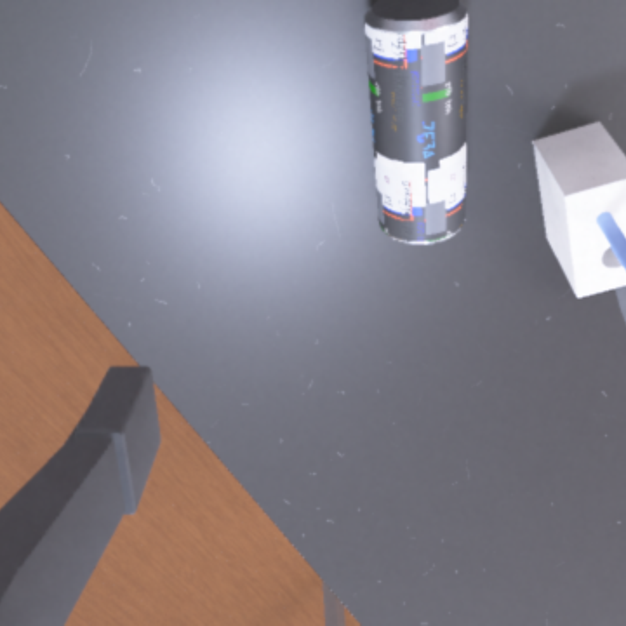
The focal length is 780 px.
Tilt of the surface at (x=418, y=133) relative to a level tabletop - 9°
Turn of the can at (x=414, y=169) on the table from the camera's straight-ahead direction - 3°
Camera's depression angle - 51°
